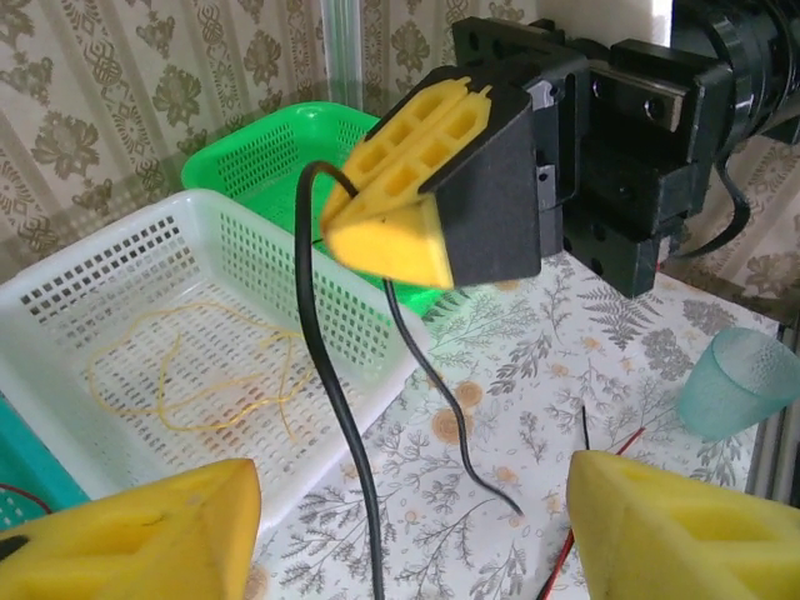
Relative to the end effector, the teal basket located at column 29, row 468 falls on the left.
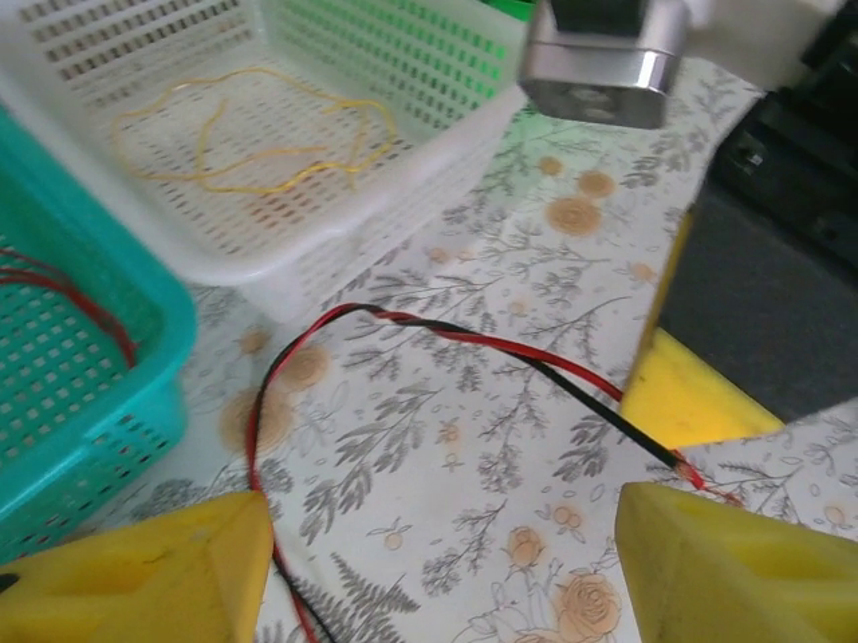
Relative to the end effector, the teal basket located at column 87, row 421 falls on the left.
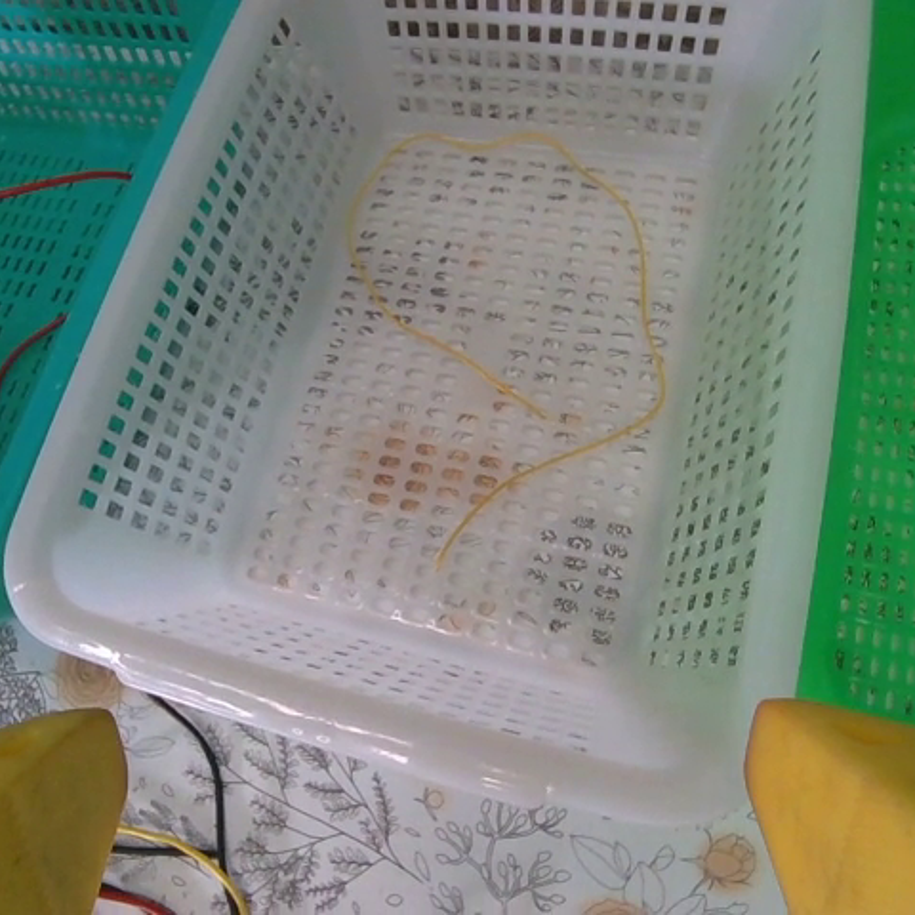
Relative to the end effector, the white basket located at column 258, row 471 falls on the left.
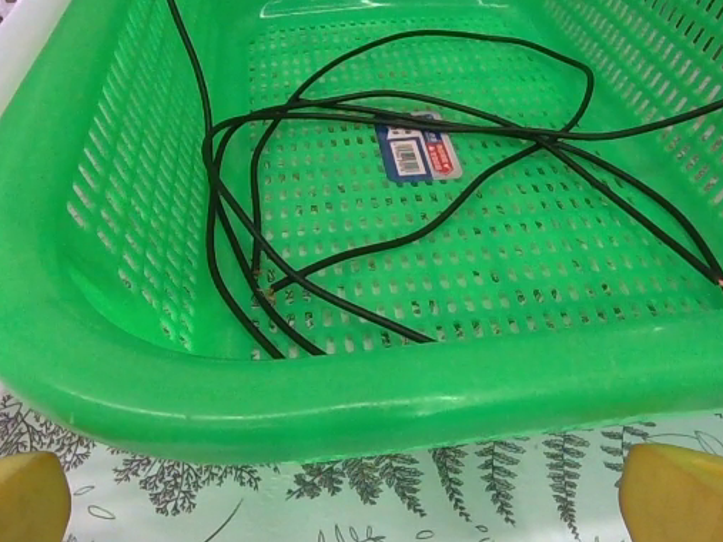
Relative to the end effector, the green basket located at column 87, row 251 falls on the left.
